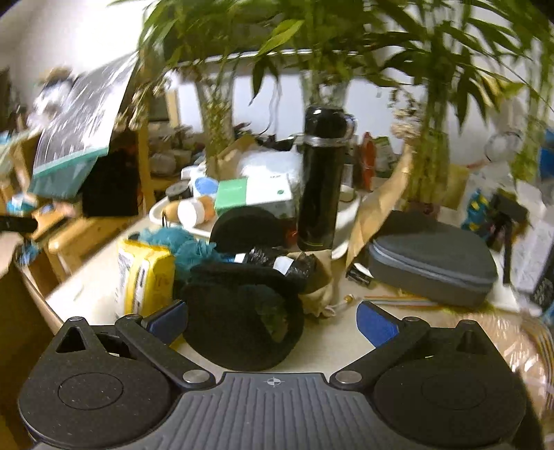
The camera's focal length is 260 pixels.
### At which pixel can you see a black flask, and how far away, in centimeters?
[321, 180], 37 centimetres

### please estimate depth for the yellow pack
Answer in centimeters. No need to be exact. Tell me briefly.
About 27 centimetres from the camera.

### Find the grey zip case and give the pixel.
[432, 262]

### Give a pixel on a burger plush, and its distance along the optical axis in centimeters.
This photo doesn't show any burger plush.

